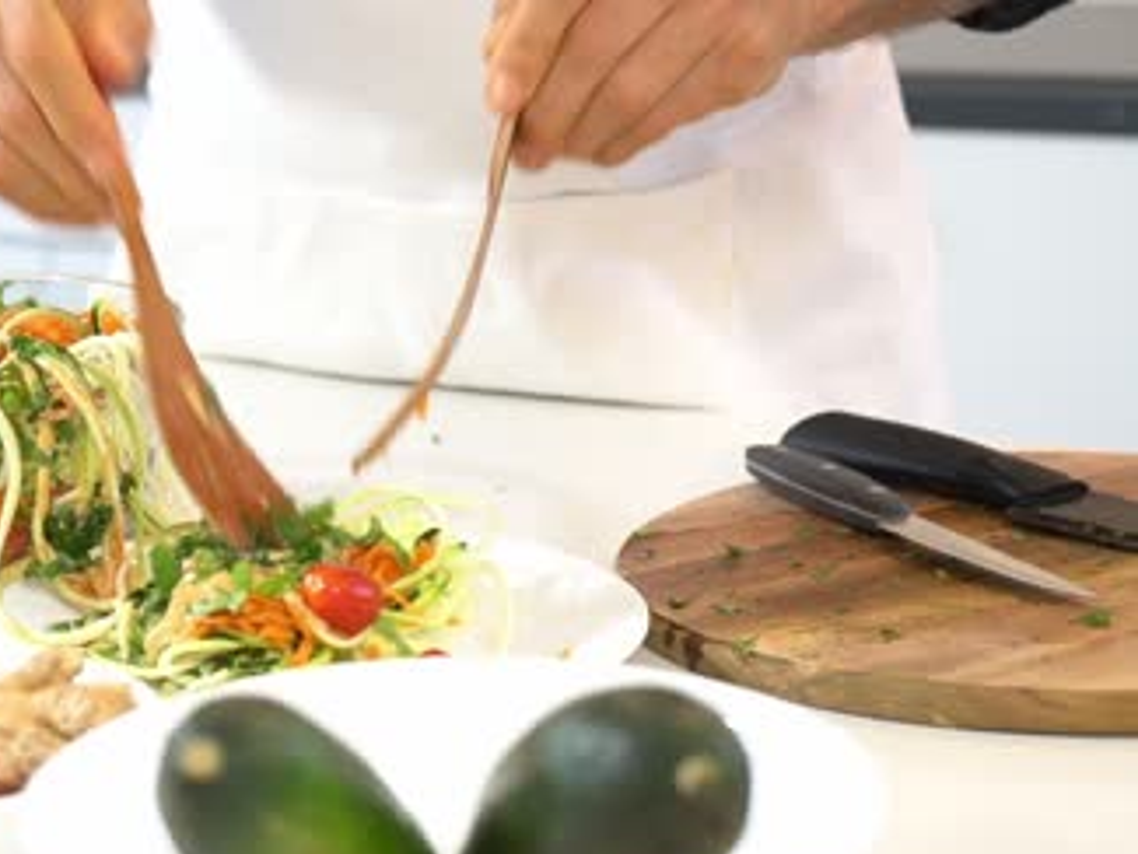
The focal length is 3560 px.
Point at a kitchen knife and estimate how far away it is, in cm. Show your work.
Pixel: (887, 512)
Edges: (747, 453), (1090, 596)
Size in the image = sqrt((1090 - 747)^2 + (596 - 453)^2) = 372 px
Physical size ≈ 14.4 cm
Distance = focal length * physical size / size in the image = 3560 * 14.4 / 372 = 137.8 cm
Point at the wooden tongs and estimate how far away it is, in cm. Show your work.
Pixel: (194, 400)
Edges: (110, 180), (250, 544)
Size in the image = sqrt((250 - 110)^2 + (544 - 180)^2) = 390 px
Physical size ≈ 13.7 cm
Distance = focal length * physical size / size in the image = 3560 * 13.7 / 390 = 125.1 cm
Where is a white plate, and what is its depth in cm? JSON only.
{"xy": [533, 586], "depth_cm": 128.3}
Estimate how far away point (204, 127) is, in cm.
167.0
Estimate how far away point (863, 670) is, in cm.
123.1
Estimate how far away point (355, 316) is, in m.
1.624
